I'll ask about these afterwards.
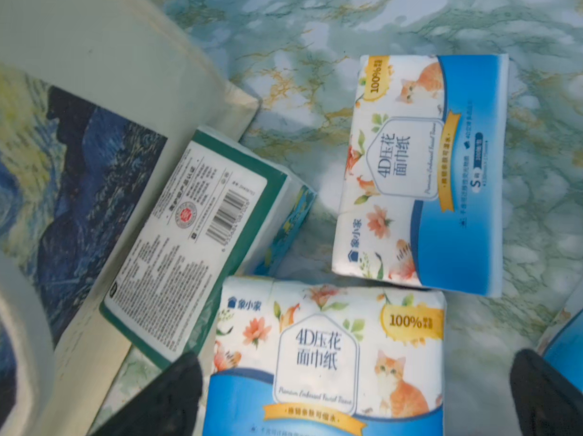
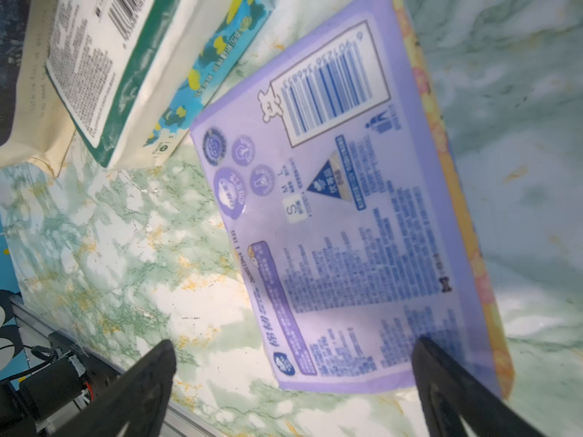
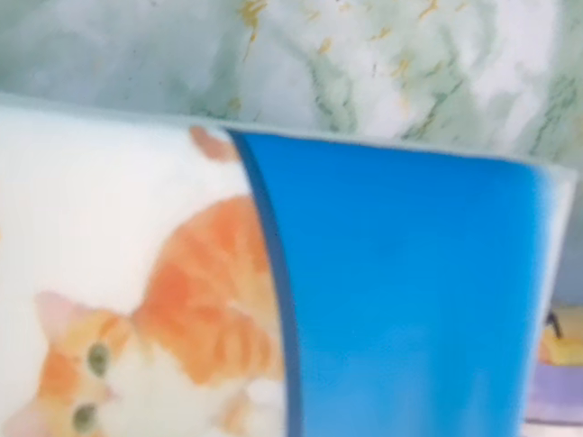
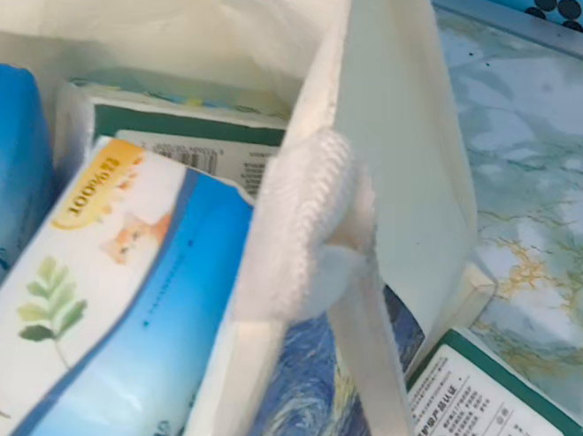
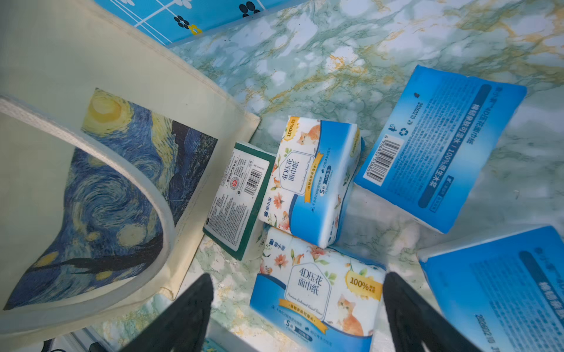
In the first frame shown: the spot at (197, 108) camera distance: 25.7 cm.
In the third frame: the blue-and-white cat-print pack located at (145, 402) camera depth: 6.1 cm.
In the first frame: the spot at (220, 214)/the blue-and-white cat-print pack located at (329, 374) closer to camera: The blue-and-white cat-print pack located at (329, 374).
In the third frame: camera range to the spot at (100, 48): 12.6 cm.
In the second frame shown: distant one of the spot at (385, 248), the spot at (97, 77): The spot at (97, 77).
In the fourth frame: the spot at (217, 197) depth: 19.3 cm.
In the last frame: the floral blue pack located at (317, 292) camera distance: 19.7 cm.
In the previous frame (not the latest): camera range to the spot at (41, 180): 25.0 cm.
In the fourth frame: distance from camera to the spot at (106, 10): 29.3 cm.
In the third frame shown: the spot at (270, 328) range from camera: 6.6 cm.
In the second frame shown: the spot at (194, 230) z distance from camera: 21.4 cm.
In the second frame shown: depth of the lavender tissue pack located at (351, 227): 8.9 cm.
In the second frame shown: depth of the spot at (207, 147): 11.1 cm.
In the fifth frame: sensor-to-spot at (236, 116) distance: 32.3 cm.
